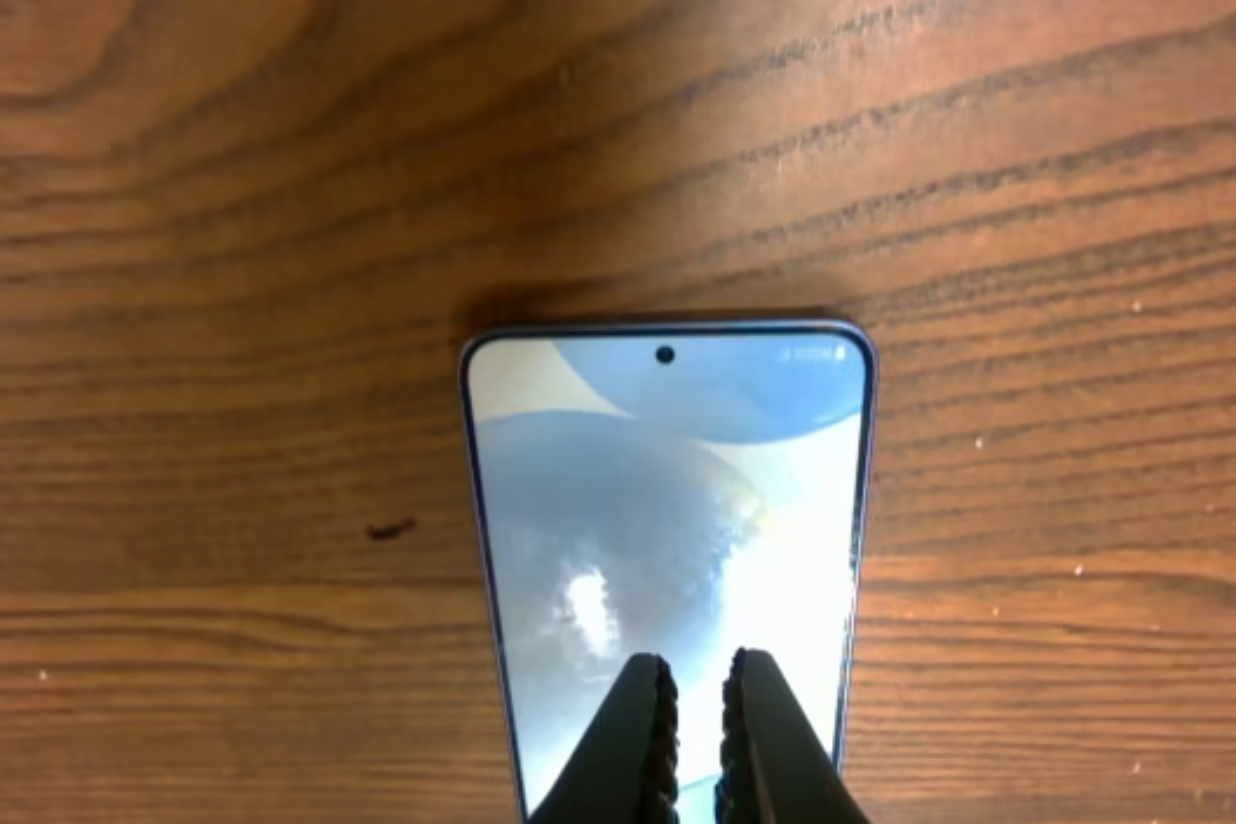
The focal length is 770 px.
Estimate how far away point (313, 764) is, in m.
0.184
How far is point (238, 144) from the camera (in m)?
0.128
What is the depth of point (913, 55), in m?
0.123
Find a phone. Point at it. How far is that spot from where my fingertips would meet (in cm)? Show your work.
Where the fingertips would meet: at (668, 693), depth: about 9.5 cm
Phone: at (669, 435), depth: about 14.2 cm
Ahead = object depth - fingertip depth = 14.2 - 9.5 = 4.7 cm
Right of the fingertips: about 0.0 cm
Down from the fingertips: about -3.2 cm
Distance = sqrt(ahead^2 + right^2 + down^2) = sqrt(4.7^2 + 0.0^2 + (-3.2)^2) = 5.7 cm
